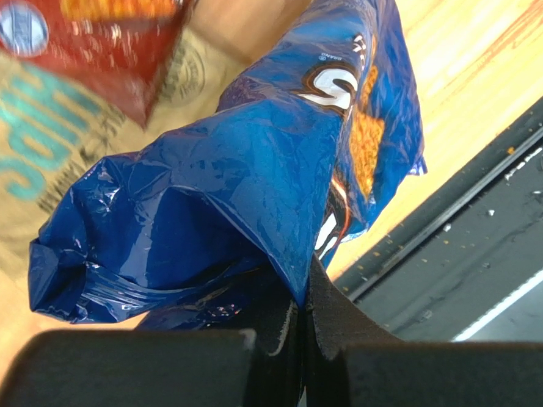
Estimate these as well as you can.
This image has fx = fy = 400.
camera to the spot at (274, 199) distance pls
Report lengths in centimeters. 10.2
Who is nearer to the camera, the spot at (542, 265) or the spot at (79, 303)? spot at (79, 303)
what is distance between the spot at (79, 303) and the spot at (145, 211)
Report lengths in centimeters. 3.1
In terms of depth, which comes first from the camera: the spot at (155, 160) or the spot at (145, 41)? spot at (155, 160)
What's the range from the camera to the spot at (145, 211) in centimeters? 10.1
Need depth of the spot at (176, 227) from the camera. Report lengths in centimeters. 10.3
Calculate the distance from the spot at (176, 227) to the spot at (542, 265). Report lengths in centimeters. 41.6
